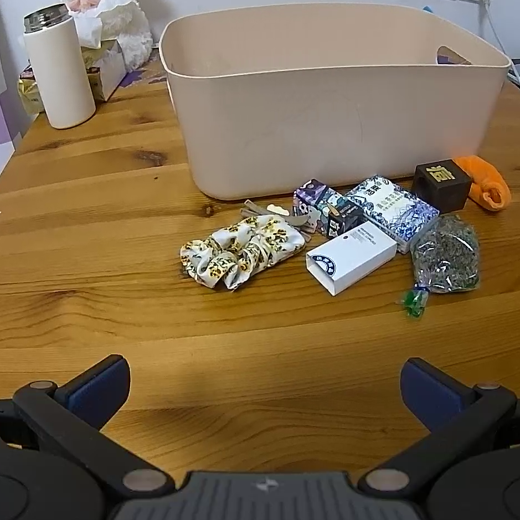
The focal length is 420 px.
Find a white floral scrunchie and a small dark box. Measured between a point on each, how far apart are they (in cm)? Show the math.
White floral scrunchie: at (240, 250), depth: about 27.2 cm
Small dark box: at (439, 183), depth: about 29.8 cm
Gap in the image plane: about 16.1 cm
Depth gap = 29.8 - 27.2 = 2.6 cm
Total distance = sqrt(gap in the image plane^2 + depth gap^2) = sqrt(16.1^2 + 2.6^2) = 16.3 cm
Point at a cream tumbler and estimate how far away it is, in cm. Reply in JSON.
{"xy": [49, 30], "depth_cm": 35.5}
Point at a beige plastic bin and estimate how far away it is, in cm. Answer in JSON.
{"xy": [283, 95], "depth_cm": 25.8}
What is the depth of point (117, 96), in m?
0.50
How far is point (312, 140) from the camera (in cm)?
29.1
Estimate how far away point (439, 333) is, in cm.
24.4
